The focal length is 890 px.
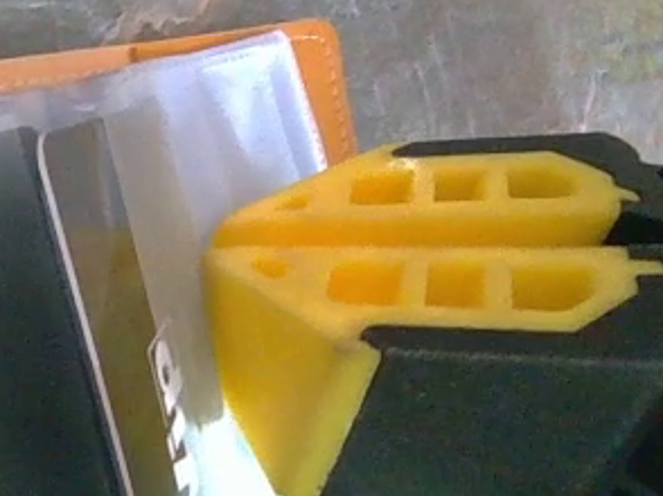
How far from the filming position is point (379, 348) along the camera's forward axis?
0.114 m

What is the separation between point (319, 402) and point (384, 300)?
1.9 cm

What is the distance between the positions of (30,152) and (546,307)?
0.239ft

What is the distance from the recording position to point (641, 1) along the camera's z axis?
18.91 inches

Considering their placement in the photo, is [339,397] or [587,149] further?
[587,149]

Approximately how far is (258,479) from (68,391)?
0.045 meters

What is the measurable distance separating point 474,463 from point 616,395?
0.067 feet

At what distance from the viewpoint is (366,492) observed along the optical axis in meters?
0.126

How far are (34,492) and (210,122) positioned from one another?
67mm

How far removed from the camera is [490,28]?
29.2 cm

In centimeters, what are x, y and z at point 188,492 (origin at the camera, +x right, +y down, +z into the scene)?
(-2.1, 3.7, 13.0)

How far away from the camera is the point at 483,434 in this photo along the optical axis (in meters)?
0.117

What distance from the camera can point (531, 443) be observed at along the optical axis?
11.7 centimetres

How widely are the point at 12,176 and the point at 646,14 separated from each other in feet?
1.446

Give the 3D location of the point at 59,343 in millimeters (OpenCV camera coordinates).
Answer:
(-36, 13, 114)

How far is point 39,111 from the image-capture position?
0.115 m

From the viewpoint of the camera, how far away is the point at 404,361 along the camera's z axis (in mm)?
113

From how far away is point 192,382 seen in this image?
0.437 ft

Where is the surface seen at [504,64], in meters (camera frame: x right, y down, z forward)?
(0.053, -0.058, 0.300)

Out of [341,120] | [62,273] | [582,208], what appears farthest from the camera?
[341,120]

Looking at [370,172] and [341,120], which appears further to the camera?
[341,120]

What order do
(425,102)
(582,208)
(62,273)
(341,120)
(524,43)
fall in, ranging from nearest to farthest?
(62,273), (582,208), (341,120), (425,102), (524,43)

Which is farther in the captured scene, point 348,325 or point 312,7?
point 312,7
